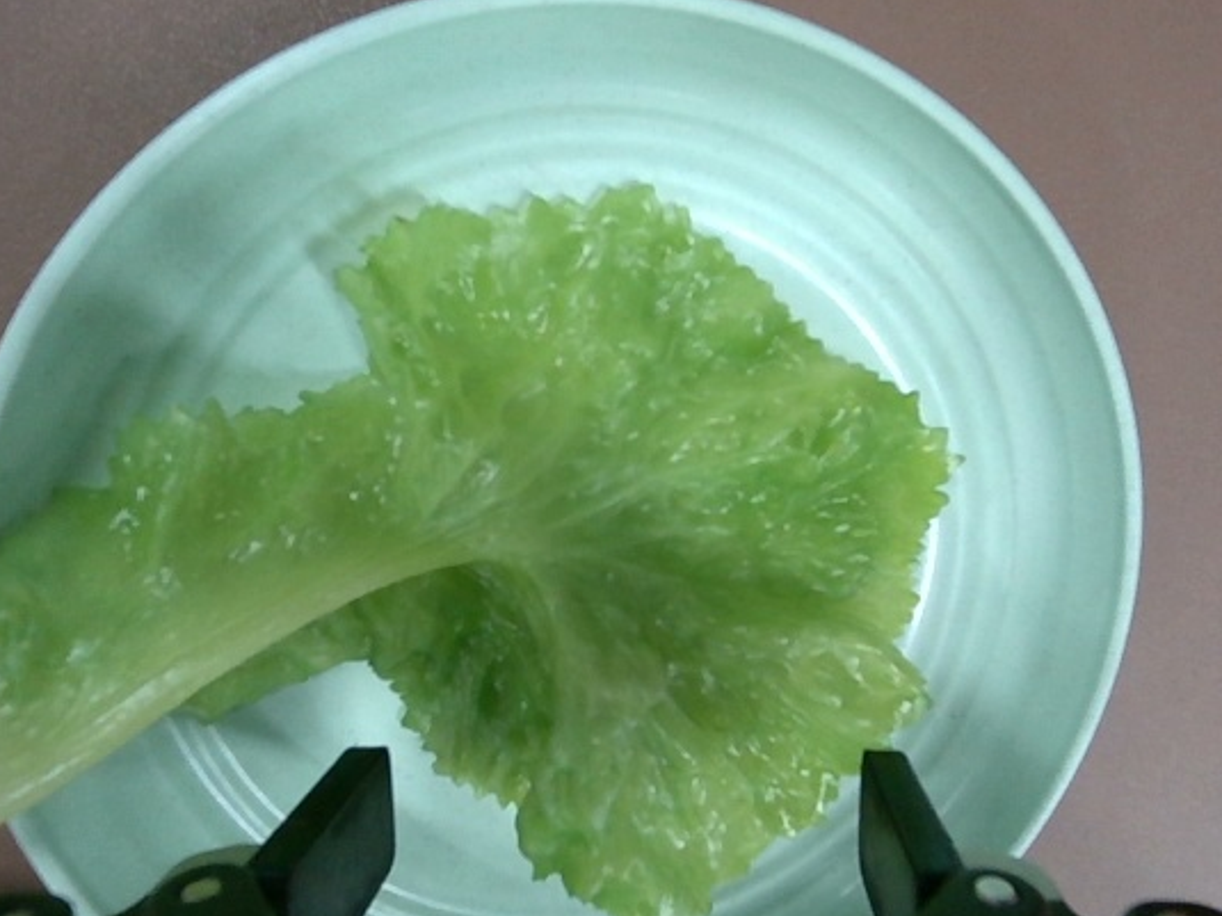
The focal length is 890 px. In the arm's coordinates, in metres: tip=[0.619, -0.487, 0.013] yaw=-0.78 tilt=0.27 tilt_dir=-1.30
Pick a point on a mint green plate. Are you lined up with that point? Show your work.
Mint green plate: pixel (898, 234)
Spot straight below the gripper: (625, 808)
Offset right in the picture: about 0.053 m
Offset up in the picture: about 0.103 m
Picture right, in the arm's axes = (cos(yaw), sin(yaw)) = (cos(-0.78), sin(-0.78)) = (0.711, -0.703)
Picture up, in the arm's axes = (-sin(yaw), cos(yaw)) = (0.703, 0.711)
Move = offset right * picture right + offset up * picture up = 0.053 * (0.711, -0.703) + 0.103 * (0.703, 0.711) = (0.110, 0.036) m
New position = tip + move = (0.619, -0.487) + (0.110, 0.036) = (0.729, -0.451) m
Distance to move = sqrt(0.110^2 + 0.036^2) = 0.116 m
Lined up (within 0.02 m)? 0.116 >= 0.02, so no
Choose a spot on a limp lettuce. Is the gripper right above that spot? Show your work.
Limp lettuce: pixel (606, 515)
Spot straight below the gripper: (625, 808)
Offset right in the picture: about -0.003 m
Offset up in the picture: about 0.058 m
Picture right, in the arm's axes = (cos(yaw), sin(yaw)) = (cos(-0.78), sin(-0.78)) = (0.711, -0.703)
Picture up, in the arm's axes = (-sin(yaw), cos(yaw)) = (0.703, 0.711)
Move = offset right * picture right + offset up * picture up = -0.003 * (0.711, -0.703) + 0.058 * (0.703, 0.711) = (0.039, 0.043) m
New position = tip + move = (0.619, -0.487) + (0.039, 0.043) = (0.658, -0.444) m
Distance to move = sqrt(0.039^2 + 0.043^2) = 0.058 m
Lined up (within 0.02 m)? 0.058 >= 0.02, so no
